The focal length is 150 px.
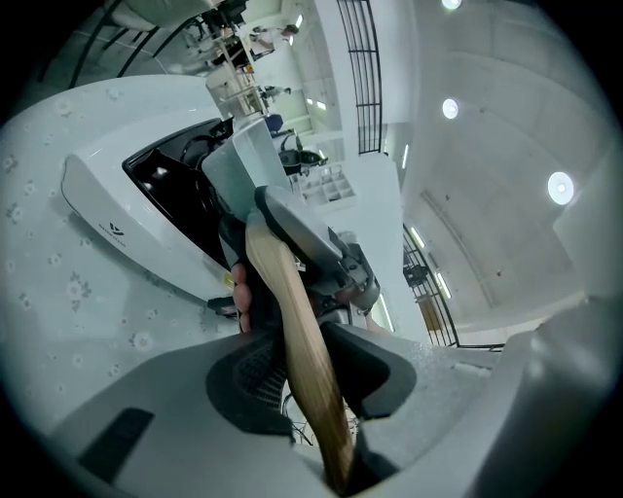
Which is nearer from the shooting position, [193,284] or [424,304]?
[193,284]

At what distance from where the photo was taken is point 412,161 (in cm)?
393.1

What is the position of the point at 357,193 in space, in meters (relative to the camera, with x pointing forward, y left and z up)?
(3.015, -1.051, 1.258)

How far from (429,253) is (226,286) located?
6.59 meters

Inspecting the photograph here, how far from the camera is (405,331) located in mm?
2552

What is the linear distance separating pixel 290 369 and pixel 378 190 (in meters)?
3.57

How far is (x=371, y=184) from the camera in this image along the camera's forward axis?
3070 mm

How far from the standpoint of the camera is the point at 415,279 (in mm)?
3268

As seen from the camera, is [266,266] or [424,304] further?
[424,304]

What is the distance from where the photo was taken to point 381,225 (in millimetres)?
2591

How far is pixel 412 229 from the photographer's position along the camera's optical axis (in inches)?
207.13

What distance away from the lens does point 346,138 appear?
3.29 metres

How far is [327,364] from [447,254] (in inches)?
236.62

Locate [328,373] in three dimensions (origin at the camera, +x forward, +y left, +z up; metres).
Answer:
(0.075, -0.012, -0.075)

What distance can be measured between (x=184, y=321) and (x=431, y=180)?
6.17 metres

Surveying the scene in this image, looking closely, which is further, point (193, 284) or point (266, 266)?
point (193, 284)

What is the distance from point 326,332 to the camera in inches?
3.75
